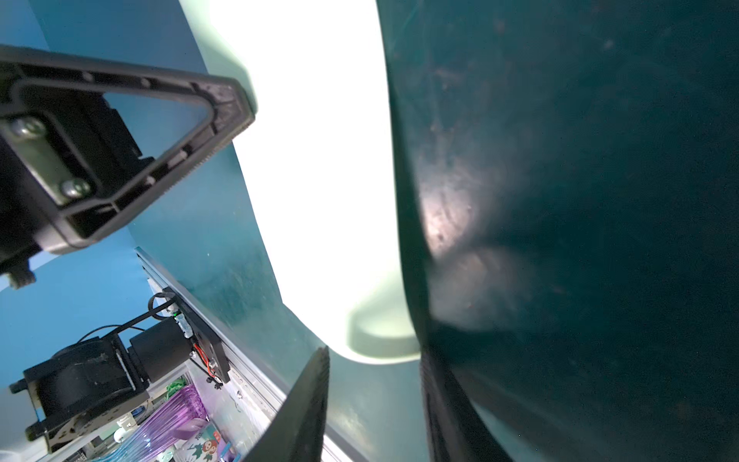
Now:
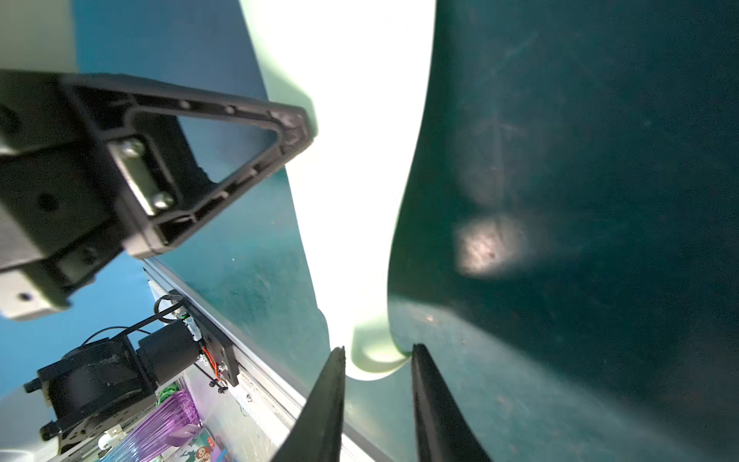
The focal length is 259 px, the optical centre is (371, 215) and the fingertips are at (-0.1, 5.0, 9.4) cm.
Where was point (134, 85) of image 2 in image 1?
[20, 54]
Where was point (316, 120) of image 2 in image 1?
[254, 94]
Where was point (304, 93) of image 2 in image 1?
[238, 62]
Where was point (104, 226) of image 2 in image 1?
[7, 218]
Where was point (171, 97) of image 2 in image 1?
[69, 68]
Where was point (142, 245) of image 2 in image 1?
[58, 239]
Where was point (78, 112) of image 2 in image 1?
out of view
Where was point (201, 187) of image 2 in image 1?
[131, 174]
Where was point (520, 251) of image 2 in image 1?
[469, 230]
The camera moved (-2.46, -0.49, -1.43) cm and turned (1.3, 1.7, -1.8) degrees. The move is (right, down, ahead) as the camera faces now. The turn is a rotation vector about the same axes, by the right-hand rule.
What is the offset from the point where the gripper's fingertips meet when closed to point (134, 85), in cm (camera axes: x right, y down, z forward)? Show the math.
Same point in image 1: (20, 54)
Lens distortion: small
With the camera's turn undone = (20, 54) rotated by (-1.3, -1.7, 1.8) degrees = (8, 44)
Shift in x = 8 - 134 = -126 px
Pixels from centre = 8 - 371 = -363 px
Depth = (focal length * move right - pixels from centre * move ahead) / shift = (259 * (-2.46) - (-363) * (-1.43)) / (-126) = (-637.14 - 519.09) / (-126) = -1156.23 / (-126) = 9.2 cm
Right of the camera ~ -8.4 cm
Down from the camera ~ -4.3 cm
Offset = (right, down, depth) - fingertips = (-8.4, -4.3, 9.2) - (-0.1, 5.0, 9.4) = (-8.3, -9.3, -0.2) cm
Between the fingers? no
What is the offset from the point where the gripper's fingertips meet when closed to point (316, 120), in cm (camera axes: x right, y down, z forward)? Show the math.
Same point in image 1: (254, 94)
Lens distortion: small
With the camera's turn undone = (254, 94) rotated by (-1.3, -1.7, 1.8) degrees = (250, 96)
Shift in x = 250 - 316 = -66 px
Pixels from centre = 250 - 371 = -121 px
Depth = (focal length * move right - pixels from centre * move ahead) / shift = (259 * (-2.46) - (-121) * (-1.43)) / (-66) = (-637.14 - 173.03) / (-66) = -810.17 / (-66) = 12.3 cm
Right of the camera ~ -2.6 cm
Down from the camera ~ -4.2 cm
Offset = (right, down, depth) - fingertips = (-2.6, -4.2, 12.3) - (-0.1, 5.0, 9.4) = (-2.5, -9.2, 2.9) cm
Between the fingers? no
